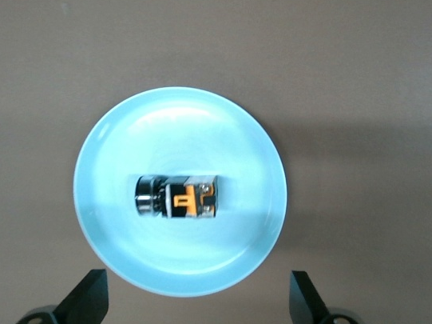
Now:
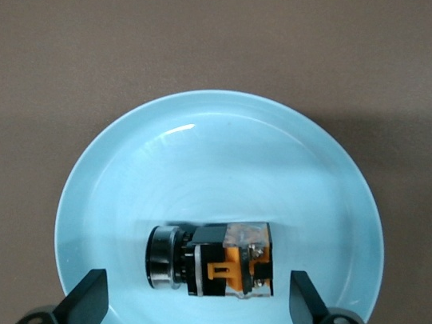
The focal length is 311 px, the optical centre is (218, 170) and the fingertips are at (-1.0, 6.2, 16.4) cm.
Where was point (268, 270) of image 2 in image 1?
[212, 201]
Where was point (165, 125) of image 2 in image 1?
[149, 110]
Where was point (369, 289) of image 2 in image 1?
[280, 215]
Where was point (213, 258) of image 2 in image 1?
[177, 193]
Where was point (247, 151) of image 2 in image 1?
[205, 129]
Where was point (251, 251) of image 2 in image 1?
[201, 189]
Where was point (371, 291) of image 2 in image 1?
[281, 216]
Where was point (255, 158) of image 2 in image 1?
[210, 133]
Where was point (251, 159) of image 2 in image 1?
[207, 134]
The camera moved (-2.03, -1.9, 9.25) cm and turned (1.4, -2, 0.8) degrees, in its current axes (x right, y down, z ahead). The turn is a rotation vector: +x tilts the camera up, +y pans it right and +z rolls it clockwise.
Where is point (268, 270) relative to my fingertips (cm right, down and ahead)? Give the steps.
In image 1: (212, 201)
Lens distortion: small
Without the rotation = (212, 201) rotated by (-1.4, 2, -0.8) degrees = (223, 209)
Disparity in y = 209 − 270 = -61 px
Pixels from centre = 209 − 170 = 39 px
Depth = (focal length × move down − pixels from centre × move ahead) ÷ disparity = (311 × (-1.9) − 39 × 9.25) ÷ (-61) = (-590.9 − 360.75) ÷ (-61) = -951.65 ÷ (-61) = 15.6 cm
Right of the camera = (x − centre x) × depth ÷ focal length = (268 − 218) × 15.6 ÷ 311 = 2.5 cm
Down from the camera = (y − centre y) × depth ÷ focal length = (270 − 170) × 15.6 ÷ 311 = 5.0 cm
From the fingertips = (right, down, depth) − fingertips = (2.5, 5.0, 15.6) − (-1.0, 6.2, 16.4) = (3.5, -1.2, -0.8) cm
Is that point where the fingertips would close? maybe
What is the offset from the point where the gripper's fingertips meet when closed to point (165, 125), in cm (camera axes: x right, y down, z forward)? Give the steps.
In image 1: (149, 110)
Lens distortion: small
Without the rotation = (149, 110) rotated by (-1.4, 2, -0.8) degrees = (160, 119)
Disparity in y = 119 − 125 = -6 px, too small to triangulate
Depth by eye ≈ 17.3 cm
Right of the camera = (x − centre x) × depth ÷ focal length = (165 − 218) × 17.3 ÷ 311 = -2.9 cm
Down from the camera = (y − centre y) × depth ÷ focal length = (125 − 170) × 17.3 ÷ 311 = -2.5 cm
From the fingertips = (right, down, depth) − fingertips = (-2.9, -2.5, 17.3) − (-1.0, 6.2, 16.4) = (-1.9, -8.7, 0.9) cm
Is that point where the fingertips would close? no
